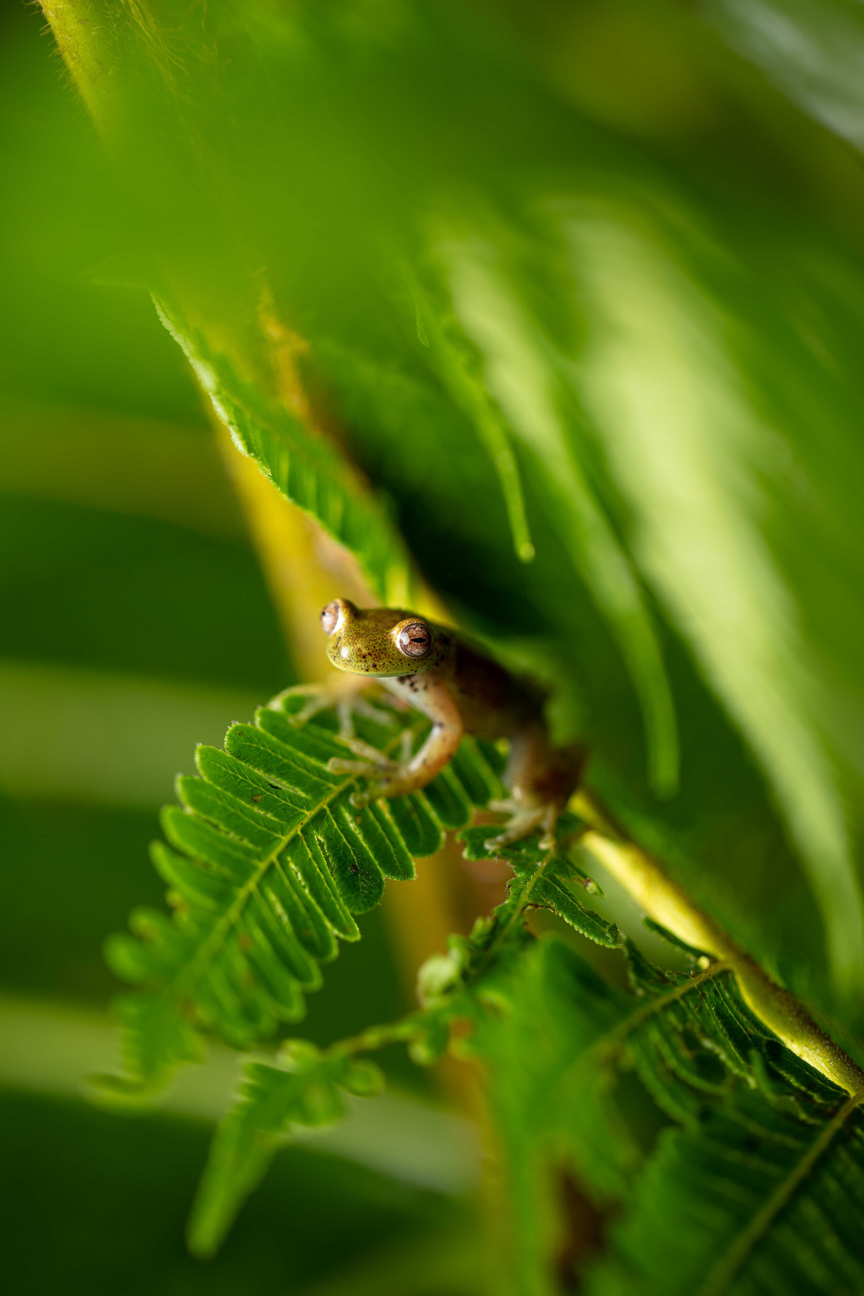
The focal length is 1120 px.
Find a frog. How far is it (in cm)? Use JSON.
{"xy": [451, 713], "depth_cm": 10.3}
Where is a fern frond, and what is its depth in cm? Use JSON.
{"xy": [271, 883], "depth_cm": 7.5}
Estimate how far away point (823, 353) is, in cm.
9.8
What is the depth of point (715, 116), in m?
0.114
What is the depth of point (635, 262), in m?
0.101
